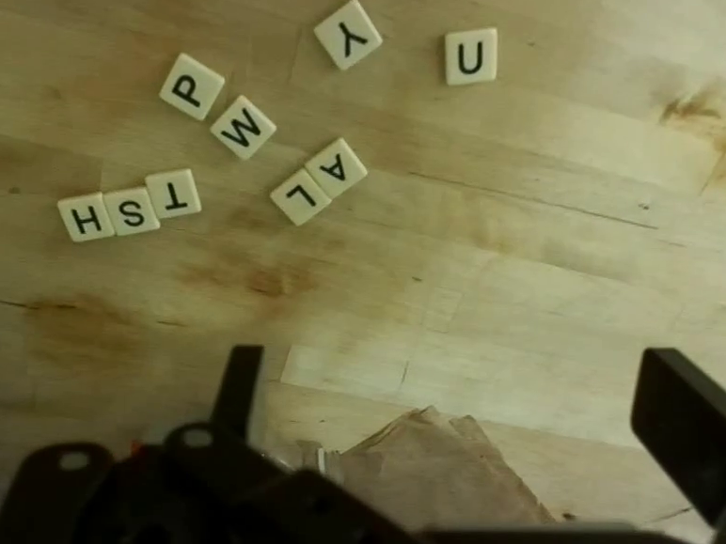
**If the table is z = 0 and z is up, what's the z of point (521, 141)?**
Its height is 0 mm.

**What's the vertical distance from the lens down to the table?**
It's 267 mm up.

